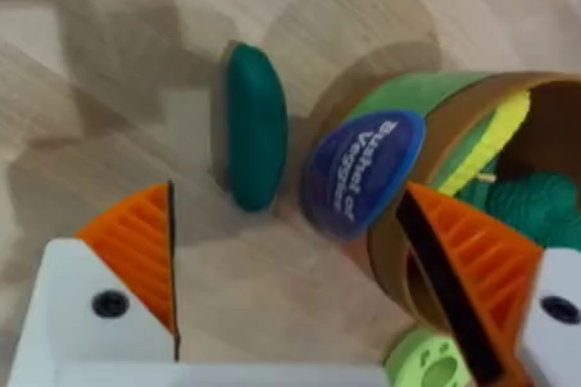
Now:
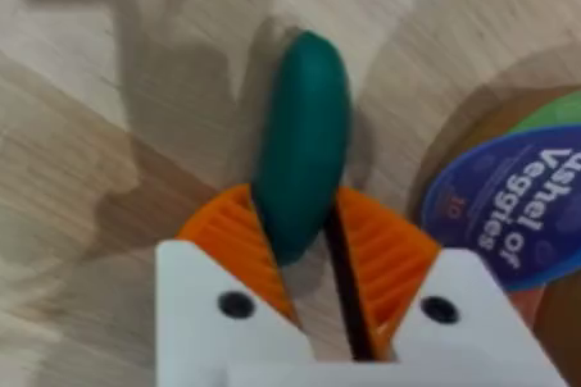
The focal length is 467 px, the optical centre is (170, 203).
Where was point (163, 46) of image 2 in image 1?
[144, 52]
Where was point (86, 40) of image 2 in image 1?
[90, 48]
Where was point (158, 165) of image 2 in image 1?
[142, 140]
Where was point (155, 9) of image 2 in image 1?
[138, 26]
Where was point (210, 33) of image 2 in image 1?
[177, 43]
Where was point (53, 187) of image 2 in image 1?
[65, 156]
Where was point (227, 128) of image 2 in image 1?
[192, 112]
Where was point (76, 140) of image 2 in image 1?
[82, 121]
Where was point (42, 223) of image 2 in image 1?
[58, 184]
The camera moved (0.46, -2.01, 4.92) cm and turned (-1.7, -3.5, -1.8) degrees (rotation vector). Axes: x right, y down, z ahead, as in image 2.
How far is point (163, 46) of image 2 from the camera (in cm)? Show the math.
In image 1: (144, 52)
Lens distortion: small
Without the rotation = (144, 52) rotated by (1.7, 3.5, 1.8) degrees = (177, 36)
Parallax in x = 177 − 163 = 14 px
Pixels from centre = 177 − 170 = 7 px
Depth = (focal length × move right − pixels from centre × move ahead) ÷ parallax = (467 × 0.46 − 7 × 4.92) ÷ 14 = (214.82 − 34.44) ÷ 14 = 180.38 ÷ 14 = 12.9 cm
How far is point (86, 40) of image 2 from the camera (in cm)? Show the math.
In image 1: (90, 48)
Lens distortion: small
Without the rotation = (90, 48) rotated by (1.7, 3.5, 1.8) degrees = (124, 32)
Parallax in x = 124 − 86 = 38 px
Pixels from centre = 124 − 170 = -46 px
Depth = (focal length × move right − pixels from centre × move ahead) ÷ parallax = (467 × 0.46 − (-46) × 4.92) ÷ 38 = (214.82 − (-226.32)) ÷ 38 = 441.14 ÷ 38 = 11.6 cm
